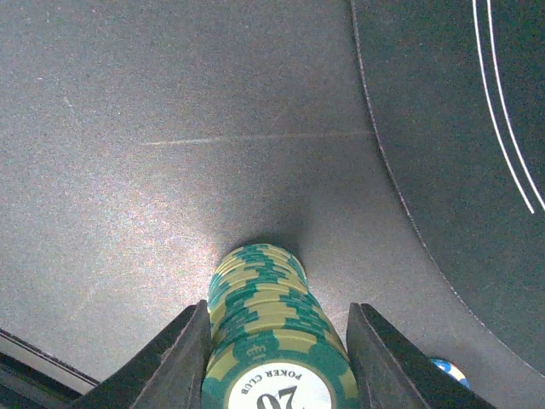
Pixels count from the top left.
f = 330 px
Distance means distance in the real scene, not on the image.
[request] What's the straight distance from the spot at (276, 113) over to the spot at (513, 190)? Reply in plain English.
[reply] Approximately 10.5 cm.
[request] I want to know how far the spot at (192, 155) is from the spot at (492, 367). Reply in plain English.
[reply] I get 17.3 cm.
[request] Which object lies further away from the lens, the spot at (513, 190) or the spot at (275, 330)? Reply in plain English.
[reply] My answer is the spot at (513, 190).
